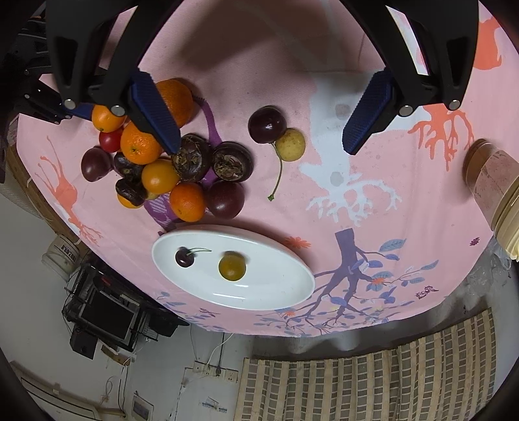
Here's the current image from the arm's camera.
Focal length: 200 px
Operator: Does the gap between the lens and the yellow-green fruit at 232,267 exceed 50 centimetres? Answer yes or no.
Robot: No
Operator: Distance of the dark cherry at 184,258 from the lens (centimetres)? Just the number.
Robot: 27.7
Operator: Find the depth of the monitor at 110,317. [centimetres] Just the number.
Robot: 97.5
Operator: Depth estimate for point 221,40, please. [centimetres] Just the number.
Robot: 10.6
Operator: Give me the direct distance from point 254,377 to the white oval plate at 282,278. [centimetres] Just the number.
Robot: 87.0
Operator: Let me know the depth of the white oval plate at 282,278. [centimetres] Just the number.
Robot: 31.5
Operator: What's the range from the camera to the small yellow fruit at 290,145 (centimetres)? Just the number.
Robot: 14.6
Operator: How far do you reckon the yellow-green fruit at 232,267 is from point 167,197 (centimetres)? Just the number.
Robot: 12.5
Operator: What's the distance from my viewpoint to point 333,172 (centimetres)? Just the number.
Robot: 17.6
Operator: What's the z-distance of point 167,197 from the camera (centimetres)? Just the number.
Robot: 22.6
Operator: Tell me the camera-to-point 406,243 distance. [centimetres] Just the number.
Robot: 22.9
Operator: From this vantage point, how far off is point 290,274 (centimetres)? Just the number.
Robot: 30.0
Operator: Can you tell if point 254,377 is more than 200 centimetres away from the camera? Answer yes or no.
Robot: No
